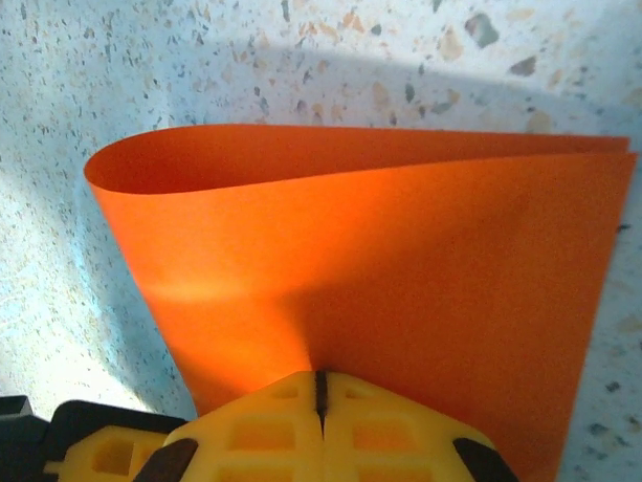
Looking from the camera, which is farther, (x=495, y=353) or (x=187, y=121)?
(x=187, y=121)

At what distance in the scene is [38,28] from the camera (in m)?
0.133

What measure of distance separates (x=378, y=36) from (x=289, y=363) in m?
0.069

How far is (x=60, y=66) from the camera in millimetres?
131

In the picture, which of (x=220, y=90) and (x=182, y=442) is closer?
(x=182, y=442)

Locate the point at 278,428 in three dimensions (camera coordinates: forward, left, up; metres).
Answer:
(0.070, 0.007, -0.032)

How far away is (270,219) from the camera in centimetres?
7.9

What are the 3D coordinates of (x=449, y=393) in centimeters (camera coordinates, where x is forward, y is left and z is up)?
(7.3, -2.3, -2.7)

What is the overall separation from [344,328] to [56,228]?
151mm

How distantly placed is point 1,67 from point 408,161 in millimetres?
179

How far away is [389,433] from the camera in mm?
70

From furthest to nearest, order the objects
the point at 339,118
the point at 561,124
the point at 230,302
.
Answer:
the point at 230,302 > the point at 339,118 > the point at 561,124

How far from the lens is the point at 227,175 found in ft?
0.295

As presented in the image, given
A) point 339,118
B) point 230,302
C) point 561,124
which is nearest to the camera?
point 561,124

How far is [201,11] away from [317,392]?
0.082 metres

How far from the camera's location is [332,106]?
0.073m

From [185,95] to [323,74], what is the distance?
41 millimetres

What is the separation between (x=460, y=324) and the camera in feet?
0.221

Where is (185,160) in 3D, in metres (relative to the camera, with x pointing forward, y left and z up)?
(0.094, 0.031, 0.019)

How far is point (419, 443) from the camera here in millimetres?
62

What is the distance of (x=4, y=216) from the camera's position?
215 millimetres

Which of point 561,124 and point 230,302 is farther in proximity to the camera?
point 230,302
